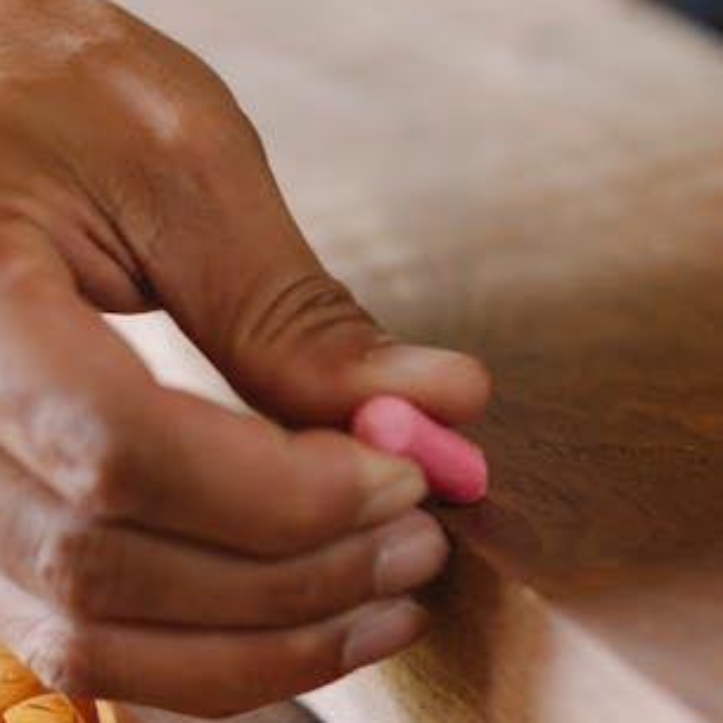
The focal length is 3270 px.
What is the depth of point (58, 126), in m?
0.598
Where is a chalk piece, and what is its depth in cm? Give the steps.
Pixel: (425, 446)
Endpoints: (361, 406), (487, 489)
Span in pixels = sqrt((487 - 361)^2 + (489 - 406)^2) = 151 px
Physical span ≈ 2.8 cm
Depth = focal length * physical span / span in pixels = 3270 * 2.8 / 151 = 60.6 cm
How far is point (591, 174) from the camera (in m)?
0.783
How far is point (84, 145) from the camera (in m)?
0.600
